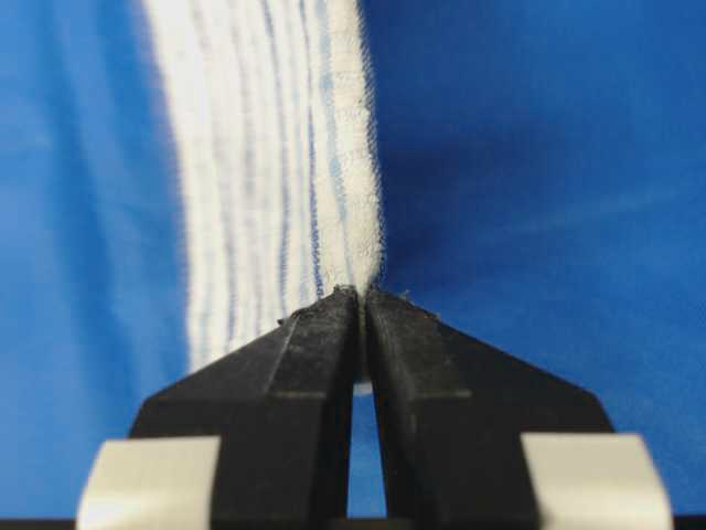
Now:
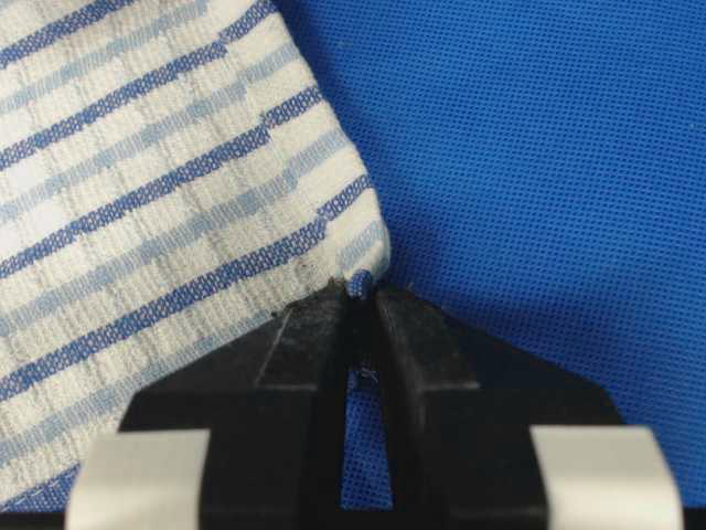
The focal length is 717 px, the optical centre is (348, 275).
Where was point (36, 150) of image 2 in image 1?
out of view
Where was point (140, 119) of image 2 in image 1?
out of view
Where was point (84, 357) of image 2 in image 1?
out of view
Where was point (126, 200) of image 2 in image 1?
out of view
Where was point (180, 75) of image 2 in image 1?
out of view
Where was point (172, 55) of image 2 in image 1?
out of view
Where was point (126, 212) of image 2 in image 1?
out of view
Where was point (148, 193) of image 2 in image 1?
out of view
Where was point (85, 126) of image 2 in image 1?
out of view
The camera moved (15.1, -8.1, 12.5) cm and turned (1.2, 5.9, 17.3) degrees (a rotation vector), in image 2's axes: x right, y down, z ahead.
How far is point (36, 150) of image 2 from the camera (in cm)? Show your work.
Match in image 1: out of view, so can't triangulate
Estimated depth ≈ 16.8 cm
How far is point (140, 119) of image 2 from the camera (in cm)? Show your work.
Match in image 1: out of view, so can't triangulate
Estimated depth ≈ 16.8 cm
